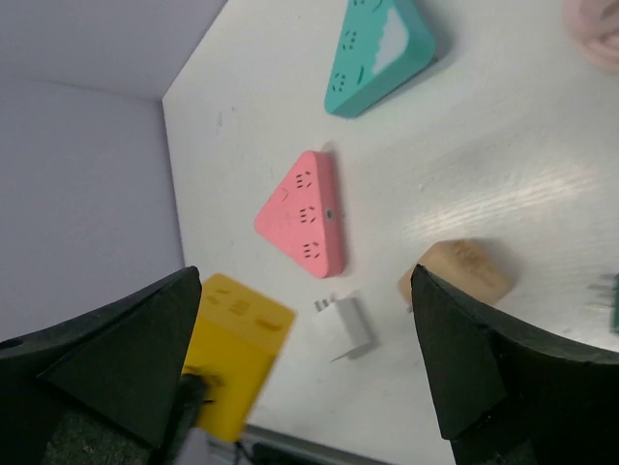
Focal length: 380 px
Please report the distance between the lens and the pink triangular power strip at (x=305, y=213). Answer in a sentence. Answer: The estimated depth of the pink triangular power strip at (x=305, y=213) from the camera is 0.452 meters.
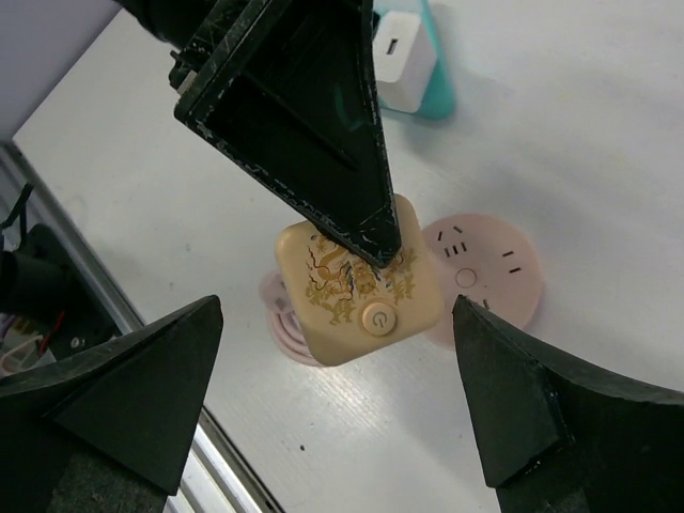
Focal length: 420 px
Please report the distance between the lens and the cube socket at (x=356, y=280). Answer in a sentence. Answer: The estimated depth of the cube socket at (x=356, y=280) from the camera is 0.156 meters.
